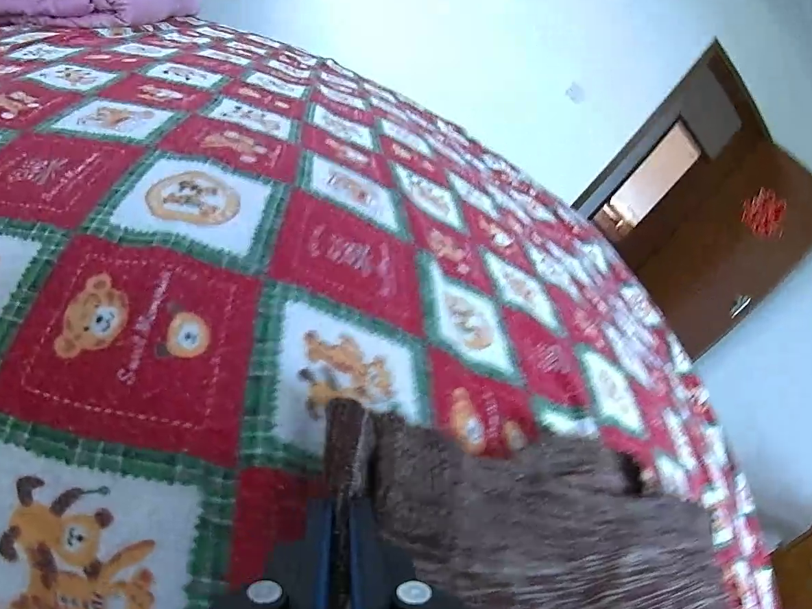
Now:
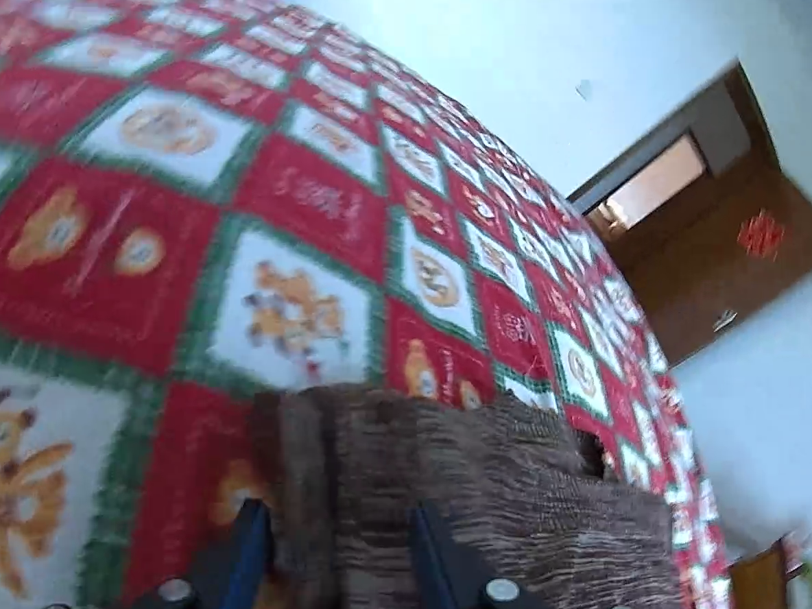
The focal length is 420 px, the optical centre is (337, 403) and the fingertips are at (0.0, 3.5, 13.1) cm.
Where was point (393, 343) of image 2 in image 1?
[439, 396]
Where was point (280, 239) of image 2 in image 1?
[322, 305]
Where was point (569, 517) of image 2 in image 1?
[617, 538]
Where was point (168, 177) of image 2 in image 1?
[204, 251]
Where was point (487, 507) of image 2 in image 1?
[539, 540]
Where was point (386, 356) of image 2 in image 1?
[434, 411]
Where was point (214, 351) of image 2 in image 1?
[277, 433]
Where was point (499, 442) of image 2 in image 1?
[544, 477]
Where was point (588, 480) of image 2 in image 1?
[630, 499]
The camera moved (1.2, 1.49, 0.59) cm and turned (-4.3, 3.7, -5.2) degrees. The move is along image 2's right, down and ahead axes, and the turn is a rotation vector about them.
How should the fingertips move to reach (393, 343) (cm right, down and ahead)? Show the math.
Same point in image 1: (439, 396)
Lens distortion: small
Corrected for the turn = (439, 396) rotated by (4.3, -3.7, 5.2) degrees = (413, 373)
Parallax in y = 373 - 343 = 30 px
Pixels from centre = 373 - 403 = -30 px
Depth = (focal length · move down - pixels from centre · move ahead) / parallax = (420 · 1.49 - (-30) · 0.59) / 30 = (625.8 - (-17.7)) / 30 = 643.5 / 30 = 21.4 cm
Right of the camera = (x - centre x) · depth / focal length = (393 - 337) · 21.4 / 420 = 2.9 cm
Down from the camera = (y - centre y) · depth / focal length = (343 - 403) · 21.4 / 420 = -3.1 cm
Offset = (right, down, depth) - fingertips = (2.9, -3.1, 21.4) - (0.0, 3.5, 13.1) = (2.9, -6.6, 8.3) cm
Between the fingers? no
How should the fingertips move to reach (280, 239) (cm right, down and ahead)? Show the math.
Same point in image 1: (322, 305)
Lens distortion: too large to triangulate
Estimated depth ≈ 19.1 cm
Right of the camera ≈ -2.7 cm
Down from the camera ≈ -7.9 cm
Offset = (right, down, depth) - fingertips = (-2.7, -7.9, 19.1) - (0.0, 3.5, 13.1) = (-2.7, -11.4, 6.0) cm
Between the fingers? no
